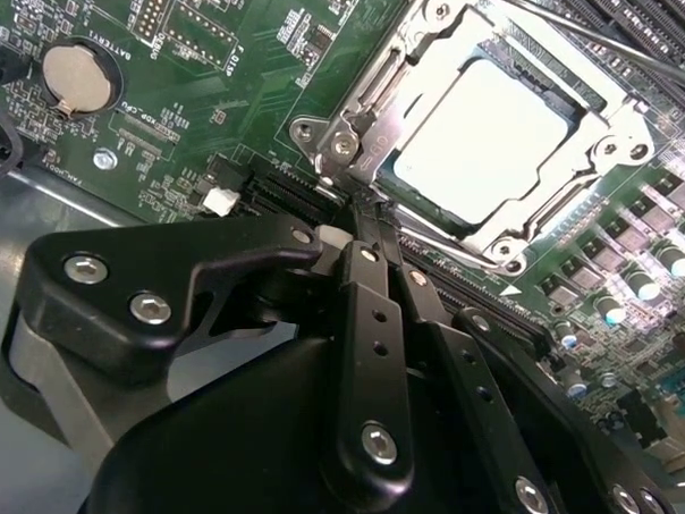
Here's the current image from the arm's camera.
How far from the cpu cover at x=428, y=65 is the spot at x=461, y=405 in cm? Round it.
9
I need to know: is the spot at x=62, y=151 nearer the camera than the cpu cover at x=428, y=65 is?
no
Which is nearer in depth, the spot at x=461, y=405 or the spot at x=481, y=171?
spot at x=461, y=405
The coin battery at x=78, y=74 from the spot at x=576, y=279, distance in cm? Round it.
18
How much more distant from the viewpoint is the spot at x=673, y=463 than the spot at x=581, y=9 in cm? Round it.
8
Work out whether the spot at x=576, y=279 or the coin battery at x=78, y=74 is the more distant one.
spot at x=576, y=279
